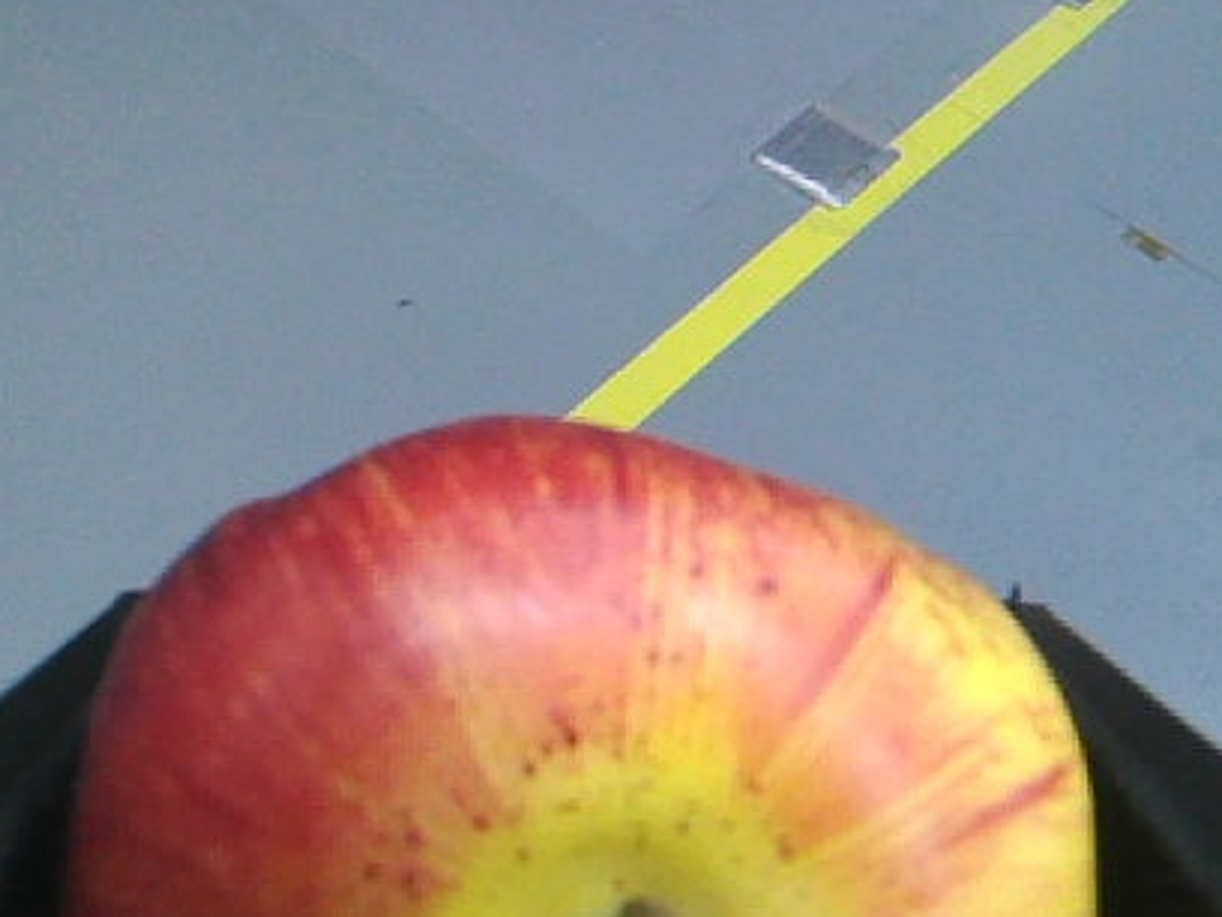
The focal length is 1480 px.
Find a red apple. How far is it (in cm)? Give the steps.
Position in the image: (543, 756)
Endpoints: (85, 759), (1079, 759)
Span in pixels = 1079 - 85 = 994 px
Physical span: about 6.3 cm
Distance from the camera = focal length * physical span / span in pixels = 1480 * 6.3 / 994 = 9.4 cm
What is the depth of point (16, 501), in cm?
133.2
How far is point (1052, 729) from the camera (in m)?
0.10
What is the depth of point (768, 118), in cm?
163.0
